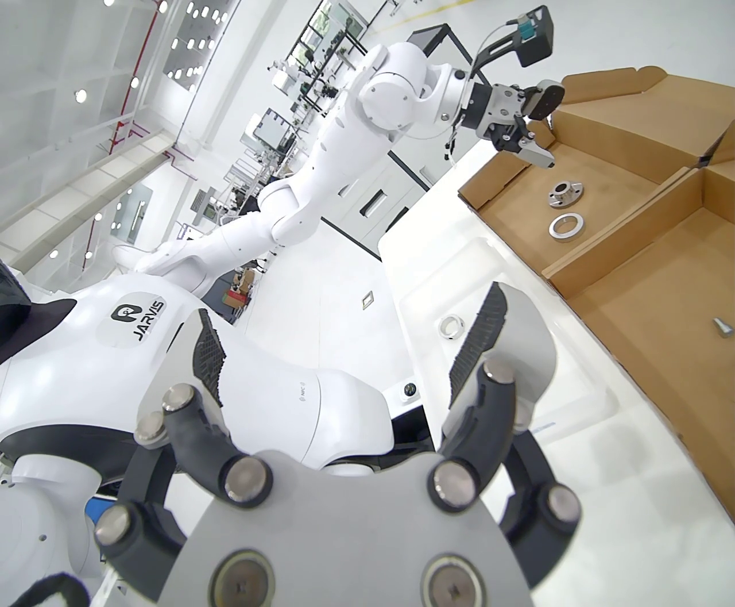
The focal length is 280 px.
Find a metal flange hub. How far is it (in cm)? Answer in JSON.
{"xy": [565, 194], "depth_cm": 45.0}
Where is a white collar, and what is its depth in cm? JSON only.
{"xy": [451, 325], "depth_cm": 53.6}
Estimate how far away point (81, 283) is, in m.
5.221
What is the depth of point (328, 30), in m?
3.843
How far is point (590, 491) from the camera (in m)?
0.277
